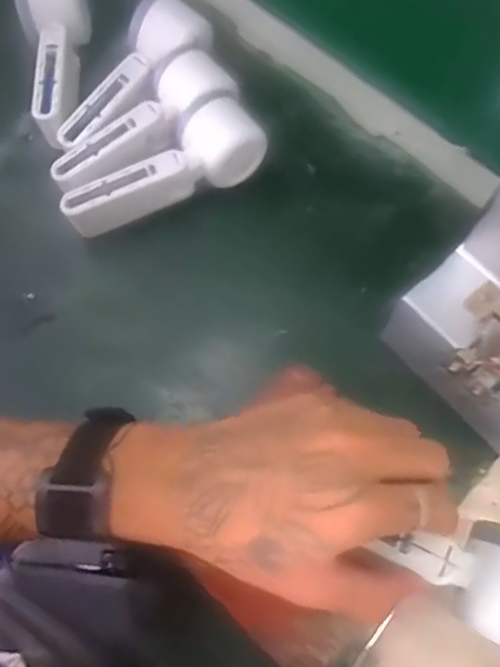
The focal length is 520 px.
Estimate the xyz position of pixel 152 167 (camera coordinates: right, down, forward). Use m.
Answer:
(-0.075, -0.128, 0.398)

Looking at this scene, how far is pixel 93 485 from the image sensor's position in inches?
9.36

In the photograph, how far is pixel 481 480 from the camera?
356mm

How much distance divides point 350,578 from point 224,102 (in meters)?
0.342

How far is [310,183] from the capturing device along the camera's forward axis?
0.438 meters

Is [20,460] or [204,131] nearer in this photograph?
[20,460]

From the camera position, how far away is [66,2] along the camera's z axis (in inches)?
17.47

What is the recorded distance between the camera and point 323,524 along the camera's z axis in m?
0.220

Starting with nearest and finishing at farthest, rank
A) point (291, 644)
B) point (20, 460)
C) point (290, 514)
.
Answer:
point (290, 514) < point (20, 460) < point (291, 644)

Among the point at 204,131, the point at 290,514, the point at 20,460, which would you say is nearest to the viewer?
the point at 290,514

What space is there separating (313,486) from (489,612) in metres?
0.122

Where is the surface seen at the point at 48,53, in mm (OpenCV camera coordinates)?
(-167, -232, 426)

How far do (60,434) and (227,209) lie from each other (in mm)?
244

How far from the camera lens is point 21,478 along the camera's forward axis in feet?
0.804

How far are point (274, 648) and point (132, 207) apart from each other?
1.058 ft

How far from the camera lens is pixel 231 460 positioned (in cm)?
24.0

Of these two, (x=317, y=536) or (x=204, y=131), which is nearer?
(x=317, y=536)

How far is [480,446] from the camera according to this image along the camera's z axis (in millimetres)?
362

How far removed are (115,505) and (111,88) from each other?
13.38 inches

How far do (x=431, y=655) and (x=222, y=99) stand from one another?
0.412 metres

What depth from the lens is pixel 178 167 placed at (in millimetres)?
401

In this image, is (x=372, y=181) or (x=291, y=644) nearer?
(x=291, y=644)

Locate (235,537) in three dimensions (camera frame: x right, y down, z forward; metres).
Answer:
(-0.006, 0.091, 0.229)
